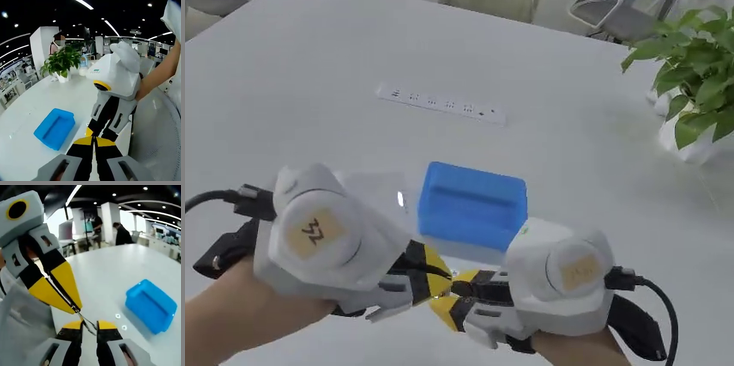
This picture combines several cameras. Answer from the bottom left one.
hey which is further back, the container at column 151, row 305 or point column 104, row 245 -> point column 104, row 245
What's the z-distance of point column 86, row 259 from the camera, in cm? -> 59.1
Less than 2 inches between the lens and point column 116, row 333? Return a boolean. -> False
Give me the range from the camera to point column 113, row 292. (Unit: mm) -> 297
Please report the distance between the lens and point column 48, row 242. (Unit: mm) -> 89
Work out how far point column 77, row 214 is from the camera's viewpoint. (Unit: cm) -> 306.7
